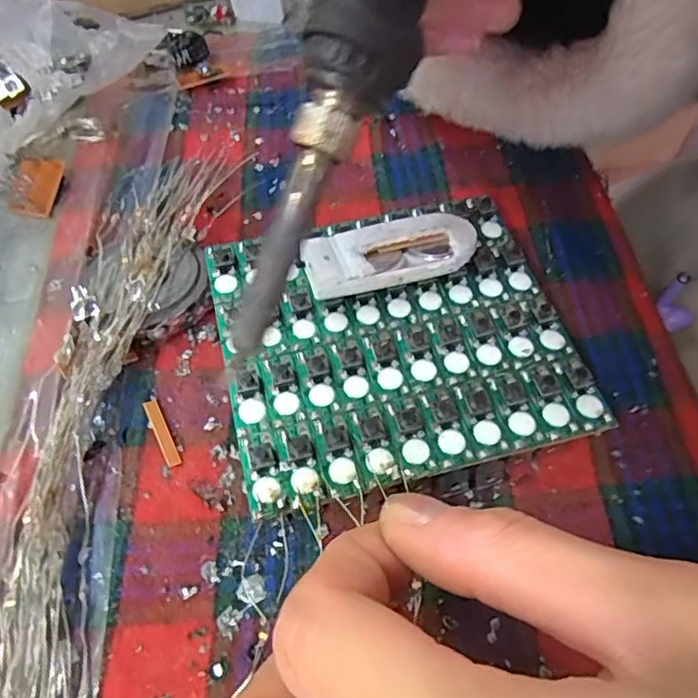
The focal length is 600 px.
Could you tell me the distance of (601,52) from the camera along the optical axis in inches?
6.51

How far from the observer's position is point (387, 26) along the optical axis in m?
0.110

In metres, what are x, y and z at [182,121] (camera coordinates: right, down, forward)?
(-0.068, -0.093, 0.245)

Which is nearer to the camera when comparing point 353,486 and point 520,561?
point 520,561

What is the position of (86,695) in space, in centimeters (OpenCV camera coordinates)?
(-5.9, 7.8, 13.5)

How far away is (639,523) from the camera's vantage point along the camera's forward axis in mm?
153

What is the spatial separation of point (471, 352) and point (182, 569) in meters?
0.095

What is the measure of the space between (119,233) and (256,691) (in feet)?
0.499

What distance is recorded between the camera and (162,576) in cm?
14.9

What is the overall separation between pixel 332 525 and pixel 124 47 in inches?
7.76

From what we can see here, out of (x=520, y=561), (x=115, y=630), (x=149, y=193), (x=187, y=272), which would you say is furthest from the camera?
(x=149, y=193)

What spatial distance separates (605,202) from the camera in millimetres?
216

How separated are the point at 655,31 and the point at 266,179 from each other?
0.133 metres

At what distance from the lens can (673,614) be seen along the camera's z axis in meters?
0.086

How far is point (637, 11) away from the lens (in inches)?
6.00

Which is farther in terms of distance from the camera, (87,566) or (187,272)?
(187,272)

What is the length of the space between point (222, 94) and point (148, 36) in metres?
0.035

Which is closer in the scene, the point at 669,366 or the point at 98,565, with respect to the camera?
the point at 98,565

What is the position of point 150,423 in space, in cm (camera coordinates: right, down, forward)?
(-5.7, 2.1, 17.0)

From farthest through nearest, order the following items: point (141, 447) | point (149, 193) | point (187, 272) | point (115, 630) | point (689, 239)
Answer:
point (689, 239) → point (149, 193) → point (187, 272) → point (141, 447) → point (115, 630)

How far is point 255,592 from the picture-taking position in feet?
0.480

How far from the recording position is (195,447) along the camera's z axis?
0.549 ft
